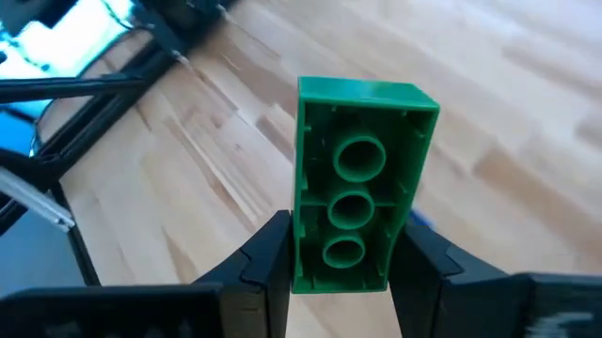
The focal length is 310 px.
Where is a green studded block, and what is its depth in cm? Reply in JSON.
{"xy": [357, 188], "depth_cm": 8.3}
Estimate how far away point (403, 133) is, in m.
0.081
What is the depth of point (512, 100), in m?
0.335
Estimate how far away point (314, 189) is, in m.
0.087
